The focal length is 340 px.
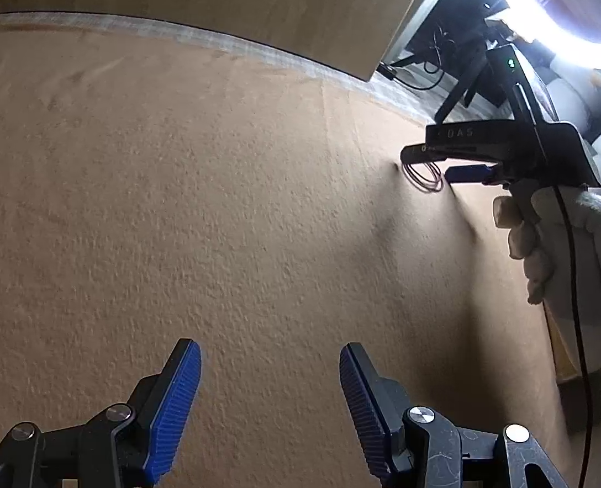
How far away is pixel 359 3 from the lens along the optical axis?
31.8cm

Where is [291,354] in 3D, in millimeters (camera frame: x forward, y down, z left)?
(177, 60, 4)

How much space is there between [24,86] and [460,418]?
423 millimetres

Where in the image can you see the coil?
(425, 173)

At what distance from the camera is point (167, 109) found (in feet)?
0.757

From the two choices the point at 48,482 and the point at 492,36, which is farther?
the point at 492,36

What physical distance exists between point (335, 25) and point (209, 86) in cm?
18.5

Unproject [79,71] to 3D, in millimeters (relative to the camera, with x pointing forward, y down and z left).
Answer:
(217, -151, 183)

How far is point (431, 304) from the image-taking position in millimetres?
241

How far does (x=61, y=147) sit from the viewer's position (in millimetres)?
178

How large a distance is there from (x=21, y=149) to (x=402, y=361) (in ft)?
0.951

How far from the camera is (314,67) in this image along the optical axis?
14.34 inches

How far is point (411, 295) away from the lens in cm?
23.7

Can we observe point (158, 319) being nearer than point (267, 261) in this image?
Yes

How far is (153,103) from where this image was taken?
0.229 m

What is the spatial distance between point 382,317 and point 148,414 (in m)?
0.172

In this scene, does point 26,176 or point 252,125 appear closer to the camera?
point 26,176

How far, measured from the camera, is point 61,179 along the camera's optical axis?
16.8 cm
